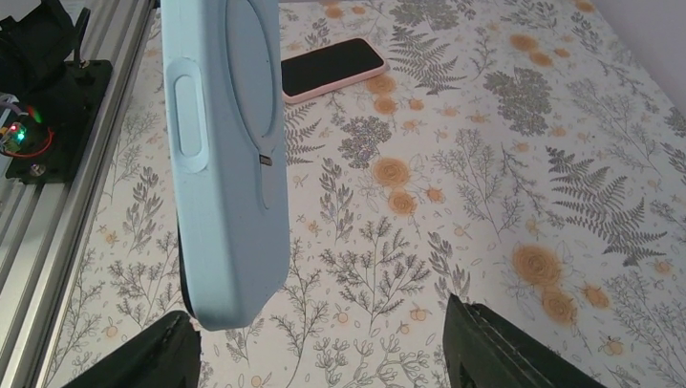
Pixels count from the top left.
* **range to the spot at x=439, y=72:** 0.56 meters
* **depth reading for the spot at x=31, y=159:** 0.43 meters
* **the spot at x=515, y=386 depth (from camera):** 0.07 meters
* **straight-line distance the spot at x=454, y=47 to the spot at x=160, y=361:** 0.61 meters
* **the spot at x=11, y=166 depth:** 0.42 meters
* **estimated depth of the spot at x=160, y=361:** 0.08 meters
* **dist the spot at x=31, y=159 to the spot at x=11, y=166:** 0.02 meters
